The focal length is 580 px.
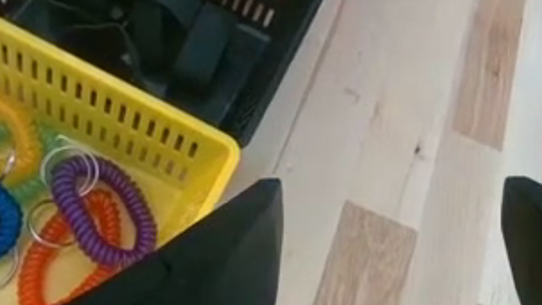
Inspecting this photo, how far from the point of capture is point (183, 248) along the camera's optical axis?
0.259ft

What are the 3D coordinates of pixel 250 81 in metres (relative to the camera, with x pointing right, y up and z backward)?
(-0.011, 0.041, -0.333)

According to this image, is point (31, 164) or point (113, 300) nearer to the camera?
point (113, 300)

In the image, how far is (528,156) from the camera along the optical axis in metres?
0.372

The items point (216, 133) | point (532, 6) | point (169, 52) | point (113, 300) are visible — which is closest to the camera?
point (113, 300)

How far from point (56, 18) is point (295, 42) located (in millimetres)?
129

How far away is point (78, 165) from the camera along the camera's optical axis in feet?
0.931

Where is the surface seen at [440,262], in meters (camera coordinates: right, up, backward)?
(0.097, -0.063, -0.329)

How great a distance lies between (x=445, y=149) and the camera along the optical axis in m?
0.358

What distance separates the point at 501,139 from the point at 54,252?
0.271 m

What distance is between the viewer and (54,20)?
31.9 cm

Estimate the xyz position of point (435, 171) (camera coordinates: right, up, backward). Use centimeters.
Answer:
(10.1, -1.2, -35.0)

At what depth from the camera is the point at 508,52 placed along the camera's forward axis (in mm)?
403

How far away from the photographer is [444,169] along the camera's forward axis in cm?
35.2

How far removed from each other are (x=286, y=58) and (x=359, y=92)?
8.8 centimetres

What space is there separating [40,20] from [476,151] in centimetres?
26.7

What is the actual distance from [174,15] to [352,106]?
4.68 inches

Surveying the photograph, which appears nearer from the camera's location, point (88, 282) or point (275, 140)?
point (88, 282)

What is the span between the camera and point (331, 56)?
36.3 centimetres

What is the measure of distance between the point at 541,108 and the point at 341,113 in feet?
0.507

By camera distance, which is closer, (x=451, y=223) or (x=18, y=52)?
(x=18, y=52)

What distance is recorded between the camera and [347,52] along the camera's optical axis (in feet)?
1.203

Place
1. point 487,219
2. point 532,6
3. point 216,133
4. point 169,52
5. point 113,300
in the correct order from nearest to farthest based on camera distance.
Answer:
point 113,300 → point 216,133 → point 169,52 → point 487,219 → point 532,6
